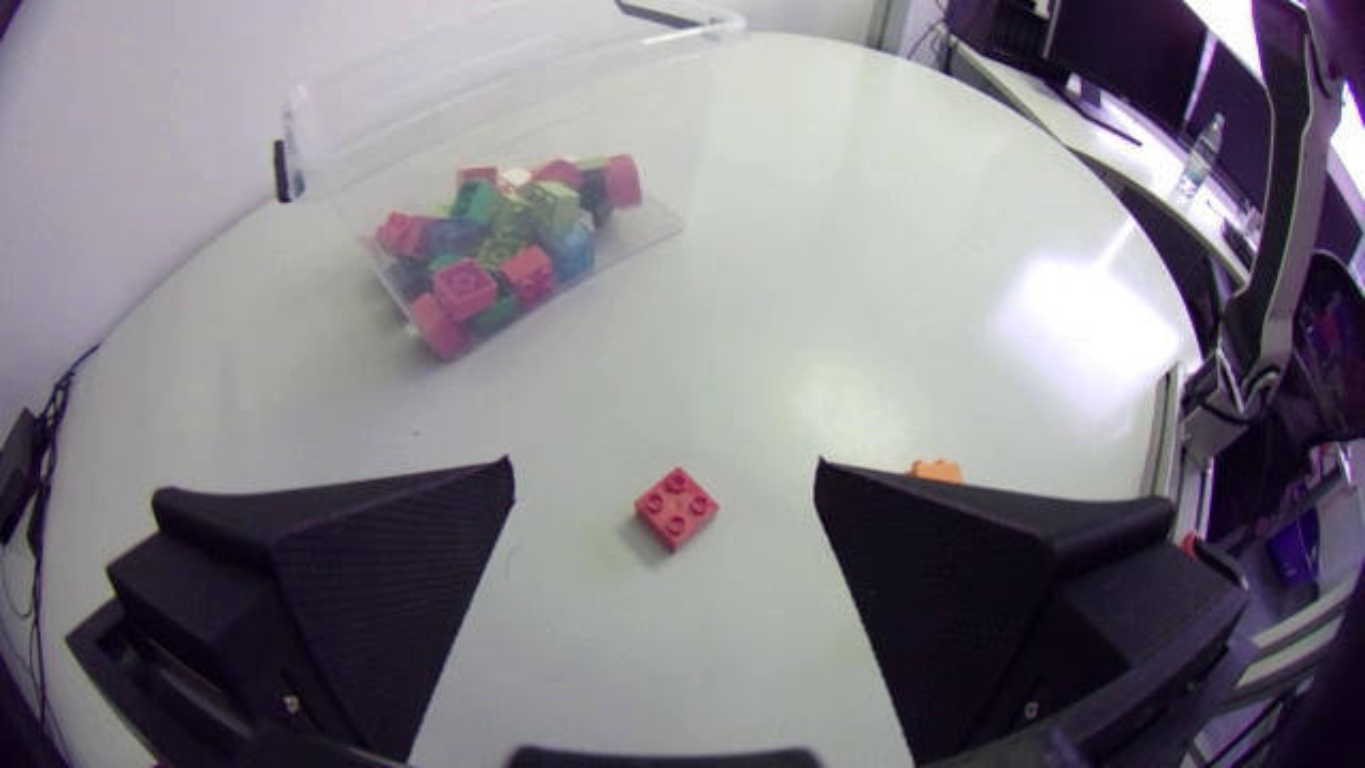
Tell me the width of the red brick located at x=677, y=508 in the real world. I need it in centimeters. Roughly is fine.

3 cm

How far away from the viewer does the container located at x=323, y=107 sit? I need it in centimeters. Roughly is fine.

25 cm

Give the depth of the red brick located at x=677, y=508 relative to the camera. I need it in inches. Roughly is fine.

9 in

